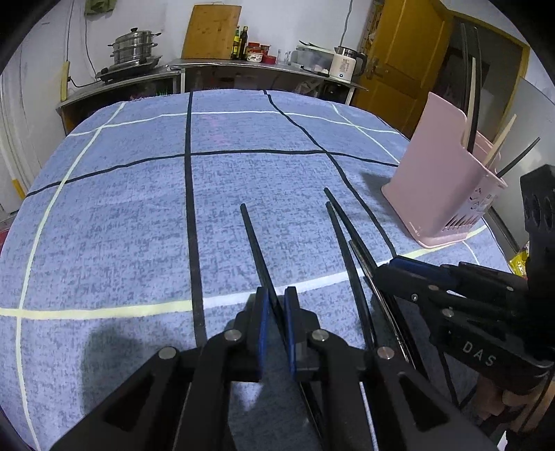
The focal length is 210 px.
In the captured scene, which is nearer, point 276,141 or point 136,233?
point 136,233

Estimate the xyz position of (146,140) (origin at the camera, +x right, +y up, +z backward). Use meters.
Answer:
(-0.162, 0.125, -0.216)

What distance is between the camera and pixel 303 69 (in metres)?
1.092

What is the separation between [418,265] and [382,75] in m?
1.630

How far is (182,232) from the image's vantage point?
0.144 meters

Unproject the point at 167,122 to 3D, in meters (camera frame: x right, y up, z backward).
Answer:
(-0.159, 0.172, -0.255)

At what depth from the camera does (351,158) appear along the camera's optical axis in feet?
0.856

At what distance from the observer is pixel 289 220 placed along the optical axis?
17.2 centimetres

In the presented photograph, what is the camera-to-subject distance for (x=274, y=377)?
0.098 meters

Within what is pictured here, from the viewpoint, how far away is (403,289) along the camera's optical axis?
0.389 feet

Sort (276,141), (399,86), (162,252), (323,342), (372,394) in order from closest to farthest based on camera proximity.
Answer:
1. (372,394)
2. (323,342)
3. (162,252)
4. (276,141)
5. (399,86)

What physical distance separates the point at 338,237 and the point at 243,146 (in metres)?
0.151

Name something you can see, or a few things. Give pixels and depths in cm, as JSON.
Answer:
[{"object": "blue checked desk", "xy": [121, 215], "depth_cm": 14.1}]

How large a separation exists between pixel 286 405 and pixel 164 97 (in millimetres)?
513

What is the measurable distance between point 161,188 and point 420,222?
257 mm

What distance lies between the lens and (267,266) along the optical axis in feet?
0.465

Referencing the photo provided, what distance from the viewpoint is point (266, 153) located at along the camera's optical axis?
0.749ft

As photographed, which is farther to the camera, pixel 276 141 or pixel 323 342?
pixel 276 141
